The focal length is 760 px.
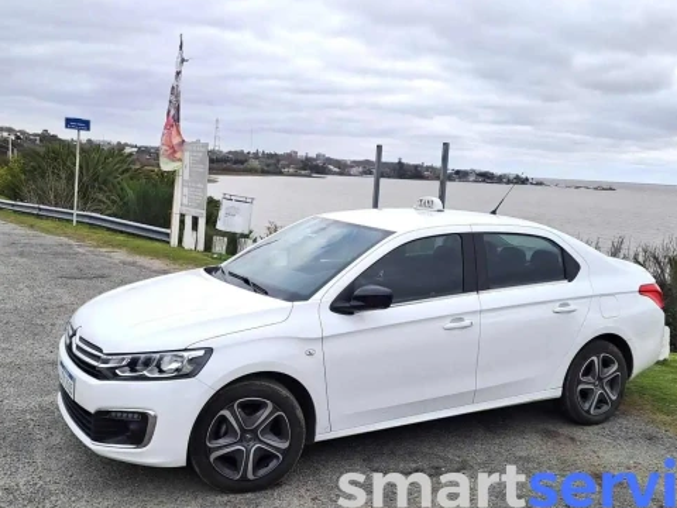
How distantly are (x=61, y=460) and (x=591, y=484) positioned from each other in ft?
10.5

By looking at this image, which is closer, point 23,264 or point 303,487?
point 303,487

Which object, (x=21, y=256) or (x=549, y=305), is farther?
(x=21, y=256)

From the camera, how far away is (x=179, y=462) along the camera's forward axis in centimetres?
416

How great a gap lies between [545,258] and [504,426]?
1264mm

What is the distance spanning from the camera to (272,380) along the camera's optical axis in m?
4.36

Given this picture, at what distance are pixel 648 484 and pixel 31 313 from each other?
681 centimetres

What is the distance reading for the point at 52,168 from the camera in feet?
85.2

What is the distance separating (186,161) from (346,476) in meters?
12.5

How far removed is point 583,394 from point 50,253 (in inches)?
460

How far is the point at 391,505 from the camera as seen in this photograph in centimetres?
422

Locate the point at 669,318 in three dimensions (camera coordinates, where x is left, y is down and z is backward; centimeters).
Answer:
(-510, 99, -1166)

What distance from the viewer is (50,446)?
15.9ft

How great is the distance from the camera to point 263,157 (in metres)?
36.1

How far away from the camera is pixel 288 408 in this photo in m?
4.32

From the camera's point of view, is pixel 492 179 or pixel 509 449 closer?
pixel 509 449

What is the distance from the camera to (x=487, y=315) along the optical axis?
5060 millimetres

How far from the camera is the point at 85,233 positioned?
19.3 meters

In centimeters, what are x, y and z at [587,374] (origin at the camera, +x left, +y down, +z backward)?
(-184, 89, -561)

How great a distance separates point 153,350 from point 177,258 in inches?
427

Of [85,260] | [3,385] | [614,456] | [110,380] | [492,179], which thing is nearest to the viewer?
[110,380]

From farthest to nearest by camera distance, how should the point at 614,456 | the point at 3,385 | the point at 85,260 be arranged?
1. the point at 85,260
2. the point at 3,385
3. the point at 614,456

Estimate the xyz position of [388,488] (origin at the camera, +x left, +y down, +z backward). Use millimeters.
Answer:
(-291, 1362, -4429)
